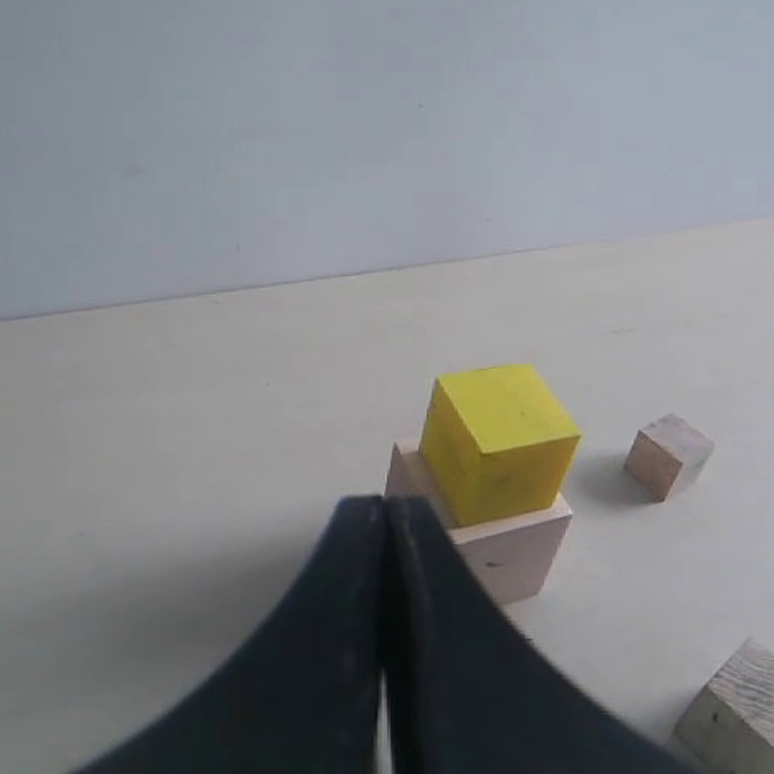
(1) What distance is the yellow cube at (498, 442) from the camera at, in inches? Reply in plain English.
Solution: The yellow cube at (498, 442) sits 16.4 in from the camera.
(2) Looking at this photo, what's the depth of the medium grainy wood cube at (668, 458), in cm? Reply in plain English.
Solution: The medium grainy wood cube at (668, 458) appears at a camera distance of 57.5 cm.
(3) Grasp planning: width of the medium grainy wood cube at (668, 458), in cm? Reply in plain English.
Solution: Width-wise, the medium grainy wood cube at (668, 458) comes in at 5.3 cm.
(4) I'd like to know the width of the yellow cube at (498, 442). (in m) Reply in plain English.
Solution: The real-world width of the yellow cube at (498, 442) is close to 0.089 m.
